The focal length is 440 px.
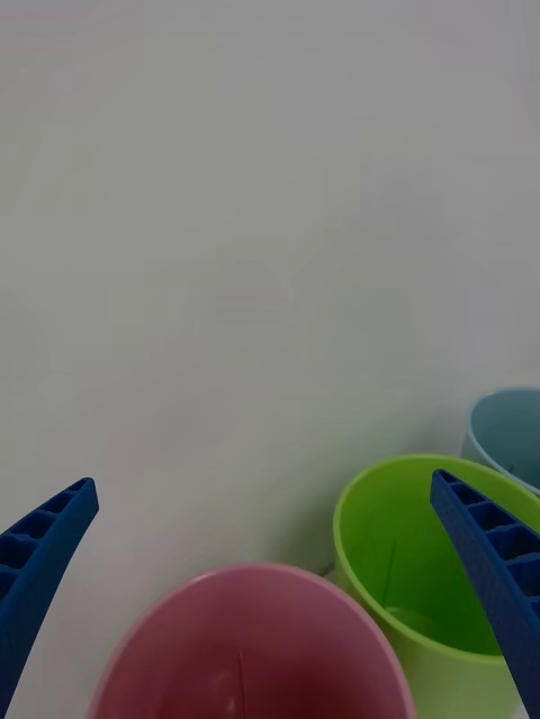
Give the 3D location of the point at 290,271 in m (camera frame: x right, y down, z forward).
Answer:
(0.017, -0.069, 0.335)

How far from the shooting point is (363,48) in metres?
0.309

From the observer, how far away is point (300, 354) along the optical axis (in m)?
0.368

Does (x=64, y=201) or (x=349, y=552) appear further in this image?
(x=349, y=552)

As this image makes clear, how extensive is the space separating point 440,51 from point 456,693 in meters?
0.457

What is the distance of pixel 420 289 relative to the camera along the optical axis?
1.379 ft

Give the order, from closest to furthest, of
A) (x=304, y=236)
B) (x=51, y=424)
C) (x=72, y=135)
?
1. (x=72, y=135)
2. (x=51, y=424)
3. (x=304, y=236)

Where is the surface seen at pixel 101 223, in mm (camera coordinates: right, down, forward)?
(-98, -82, 259)

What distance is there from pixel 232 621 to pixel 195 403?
156 mm

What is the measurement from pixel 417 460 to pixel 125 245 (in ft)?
0.935

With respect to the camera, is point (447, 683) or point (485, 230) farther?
point (485, 230)

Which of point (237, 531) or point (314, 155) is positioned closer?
point (314, 155)

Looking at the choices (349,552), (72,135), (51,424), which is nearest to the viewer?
(72,135)

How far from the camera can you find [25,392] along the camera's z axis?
267 millimetres

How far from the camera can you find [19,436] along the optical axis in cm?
27.4

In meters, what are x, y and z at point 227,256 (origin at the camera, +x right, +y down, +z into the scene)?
(-0.028, -0.073, 0.305)

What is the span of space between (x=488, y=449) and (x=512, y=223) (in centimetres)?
24.2

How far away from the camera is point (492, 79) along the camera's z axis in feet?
1.256

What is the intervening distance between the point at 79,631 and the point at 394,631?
238 mm

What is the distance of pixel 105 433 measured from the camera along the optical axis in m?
0.300

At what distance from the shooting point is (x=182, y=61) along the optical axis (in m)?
0.254

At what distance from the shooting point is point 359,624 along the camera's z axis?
0.865 feet

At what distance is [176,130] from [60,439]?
0.207m
